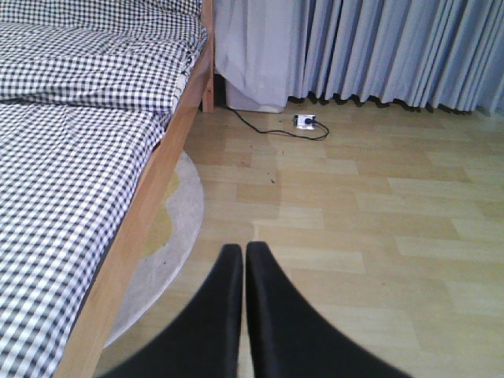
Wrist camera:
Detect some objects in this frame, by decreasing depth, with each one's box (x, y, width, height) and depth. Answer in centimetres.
1. light gray curtain: [215, 0, 289, 111], 218.1 cm
2. white power strip: [293, 114, 23, 16], 215.0 cm
3. black power cable: [219, 106, 110, 35], 207.3 cm
4. checkered bed sheet: [0, 0, 206, 377], 109.9 cm
5. wooden bed frame: [54, 0, 159, 378], 70.3 cm

